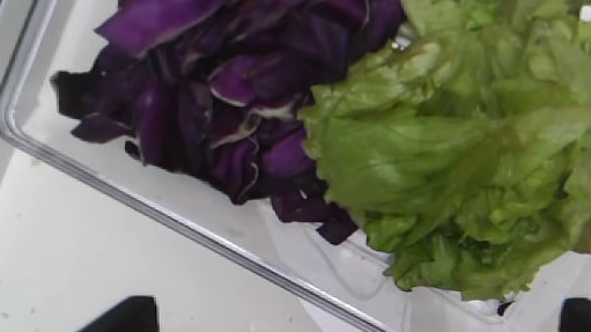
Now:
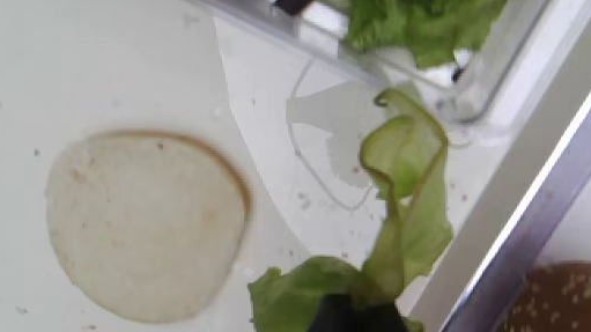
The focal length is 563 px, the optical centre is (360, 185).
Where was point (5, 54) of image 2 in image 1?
[43, 265]
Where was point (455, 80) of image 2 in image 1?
[501, 309]
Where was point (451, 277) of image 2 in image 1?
out of view
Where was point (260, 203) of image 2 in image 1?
out of view
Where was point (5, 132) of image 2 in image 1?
out of view
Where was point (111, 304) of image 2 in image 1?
out of view
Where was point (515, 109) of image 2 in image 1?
out of view
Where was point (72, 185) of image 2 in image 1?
out of view
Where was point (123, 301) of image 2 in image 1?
out of view
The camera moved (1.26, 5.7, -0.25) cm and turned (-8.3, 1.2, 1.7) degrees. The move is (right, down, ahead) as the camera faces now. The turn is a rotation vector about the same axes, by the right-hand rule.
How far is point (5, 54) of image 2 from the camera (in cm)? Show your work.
Match in image 1: (43, 265)
Lens distortion: small
Without the rotation = (43, 265) rotated by (8.3, -1.2, -1.7) degrees = (32, 193)
Parallax in y = 193 - 54 = 139 px
Pixels from centre = 193 - 185 = 8 px
Depth = (focal length * move down - pixels from centre * move ahead) / parallax = (563 * 5.7 - 8 * (-0.25)) / 139 = (3209.1 - (-2)) / 139 = 3211.1 / 139 = 23.1 cm
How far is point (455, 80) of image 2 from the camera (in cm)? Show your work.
Match in image 1: (501, 309)
Lens distortion: small
Without the rotation = (501, 309) rotated by (8.3, -1.2, -1.7) degrees = (488, 221)
Parallax in y = 221 - 80 = 141 px
Pixels from centre = 221 - 185 = 36 px
Depth = (focal length * move down - pixels from centre * move ahead) / parallax = (563 * 5.7 - 36 * (-0.25)) / 141 = (3209.1 - (-9)) / 141 = 3218.1 / 141 = 22.8 cm
